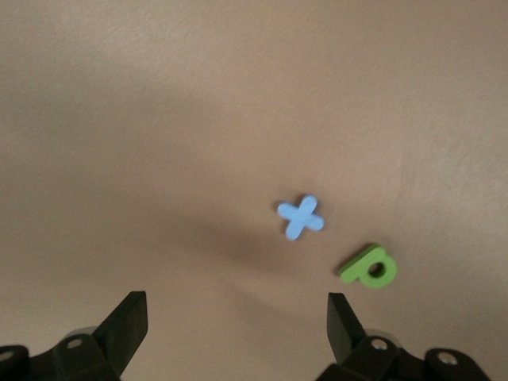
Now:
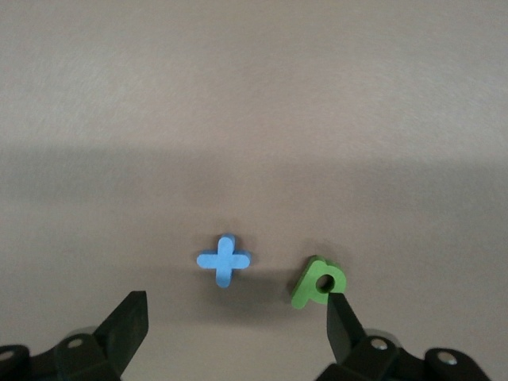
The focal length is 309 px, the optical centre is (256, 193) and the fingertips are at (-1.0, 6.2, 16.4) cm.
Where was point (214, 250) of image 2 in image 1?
[296, 205]
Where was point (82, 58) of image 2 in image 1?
out of view
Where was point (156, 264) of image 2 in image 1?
[239, 198]
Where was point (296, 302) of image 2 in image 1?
[345, 276]
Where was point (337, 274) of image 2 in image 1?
[391, 265]
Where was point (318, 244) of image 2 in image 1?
[383, 235]
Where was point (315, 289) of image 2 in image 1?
[366, 271]
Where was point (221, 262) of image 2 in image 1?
[298, 217]
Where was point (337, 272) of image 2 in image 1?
[391, 264]
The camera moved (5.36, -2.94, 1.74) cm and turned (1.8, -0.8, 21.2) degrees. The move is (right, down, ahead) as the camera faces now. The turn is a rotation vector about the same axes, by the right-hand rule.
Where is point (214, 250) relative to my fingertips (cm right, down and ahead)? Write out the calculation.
In image 1: (296, 205)
Lens distortion: small
Without the rotation = (296, 205) rotated by (-1.8, 0.8, -21.2) degrees = (304, 198)
Parallax in x = 304 − 214 = 90 px
Pixels from centre = 304 − 256 = 48 px
Depth = (focal length × move right − pixels from centre × move ahead) ÷ parallax = (309 × 5.36 − 48 × 1.74) ÷ 90 = (1656.24 − 83.52) ÷ 90 = 1572.72 ÷ 90 = 17.5 cm
Right of the camera = (x − centre x) × depth ÷ focal length = (214 − 256) × 17.5 ÷ 309 = -2.4 cm
Down from the camera = (y − centre y) × depth ÷ focal length = (250 − 193) × 17.5 ÷ 309 = 3.2 cm
Offset = (right, down, depth) − fingertips = (-2.4, 3.2, 17.5) − (-1.0, 6.2, 16.4) = (-1.4, -3.0, 1.1) cm
Would the fingertips close on that exact spot? no
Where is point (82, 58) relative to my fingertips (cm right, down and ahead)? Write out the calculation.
In image 1: out of view, so can't triangulate
Estimated depth ≈ 16.5 cm
Right of the camera = (x − centre x) × depth ÷ focal length = (82 − 256) × 16.5 ÷ 309 = -9.3 cm
Down from the camera = (y − centre y) × depth ÷ focal length = (58 − 193) × 16.5 ÷ 309 = -7.2 cm
Offset = (right, down, depth) − fingertips = (-9.3, -7.2, 16.5) − (-1.0, 6.2, 16.4) = (-8.3, -13.4, 0.1) cm
Would the fingertips close on that exact spot? no
